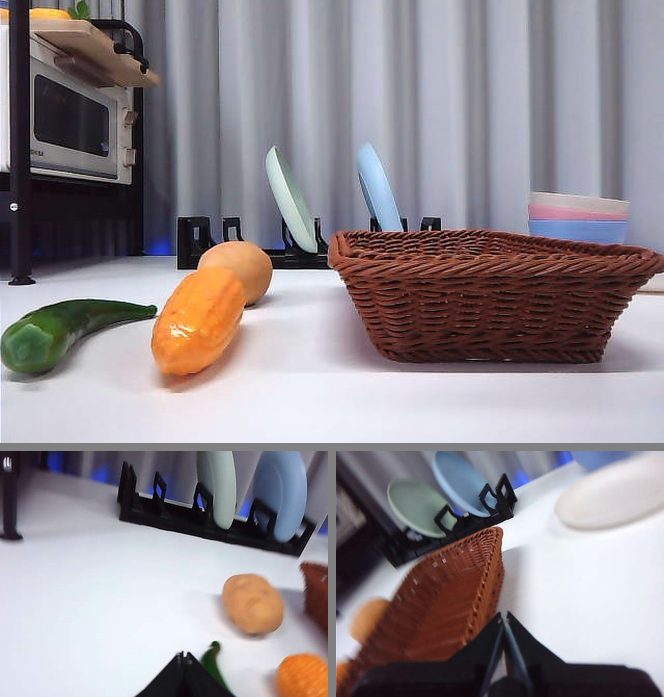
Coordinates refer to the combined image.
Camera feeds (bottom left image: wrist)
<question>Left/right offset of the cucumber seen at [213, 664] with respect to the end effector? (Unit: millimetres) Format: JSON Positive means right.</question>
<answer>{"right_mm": 28}</answer>
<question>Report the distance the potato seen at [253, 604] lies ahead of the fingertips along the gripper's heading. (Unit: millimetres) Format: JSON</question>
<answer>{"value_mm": 187}</answer>
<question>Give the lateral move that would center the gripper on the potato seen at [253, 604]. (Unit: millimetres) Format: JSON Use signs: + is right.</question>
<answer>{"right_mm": 75}</answer>
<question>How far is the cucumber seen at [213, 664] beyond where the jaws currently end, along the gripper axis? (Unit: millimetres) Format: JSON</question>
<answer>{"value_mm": 128}</answer>
